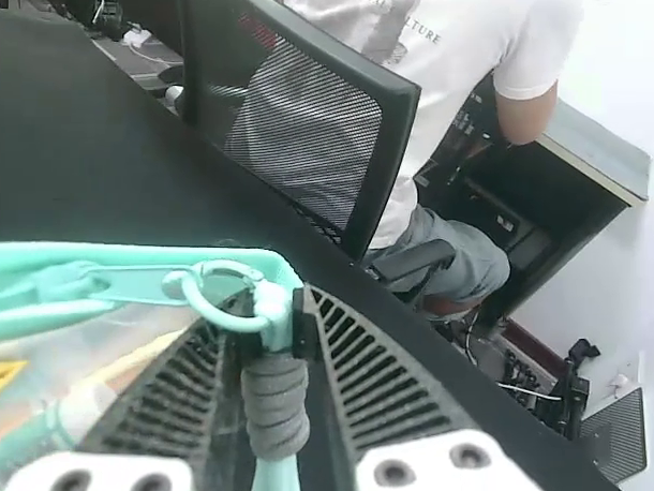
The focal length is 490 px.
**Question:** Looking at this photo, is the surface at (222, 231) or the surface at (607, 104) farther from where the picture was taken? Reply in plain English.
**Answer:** The surface at (607, 104), it's more distant.

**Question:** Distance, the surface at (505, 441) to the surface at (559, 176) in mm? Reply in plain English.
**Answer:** About 910 mm.

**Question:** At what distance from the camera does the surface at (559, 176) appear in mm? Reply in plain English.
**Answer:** Its depth is about 1181 mm.

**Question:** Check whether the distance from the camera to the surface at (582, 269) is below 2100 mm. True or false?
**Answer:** True

